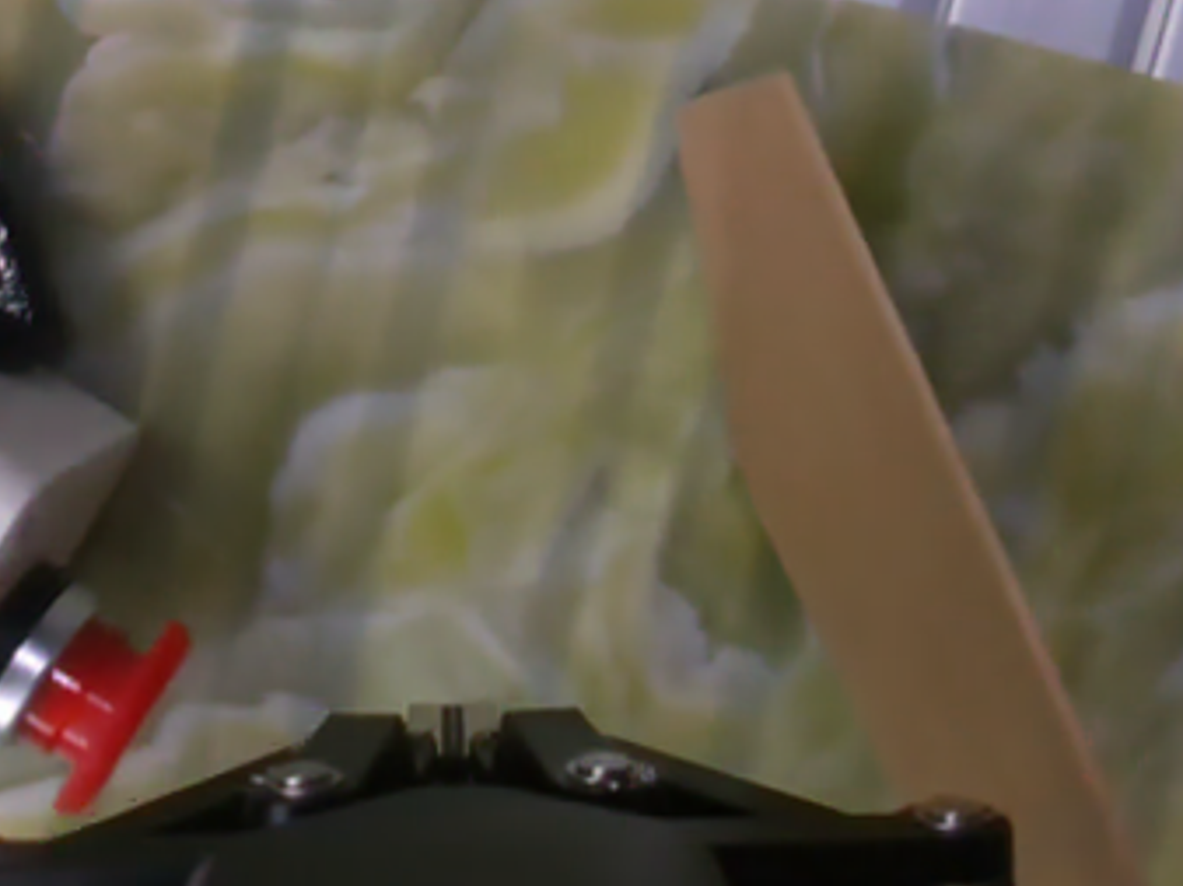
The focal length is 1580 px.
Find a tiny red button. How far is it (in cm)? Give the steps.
Pixel: (96, 698)
Opposite edges: (48, 672), (133, 727)
Span in pixels = sqrt((133 - 48)^2 + (727 - 672)^2) = 101 px
True span: about 1.7 cm
Depth = focal length * true span / span in pixels = 1580 * 1.7 / 101 = 26.6 cm
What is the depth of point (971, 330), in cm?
30.1
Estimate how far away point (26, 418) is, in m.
0.261
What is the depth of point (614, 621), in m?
0.305
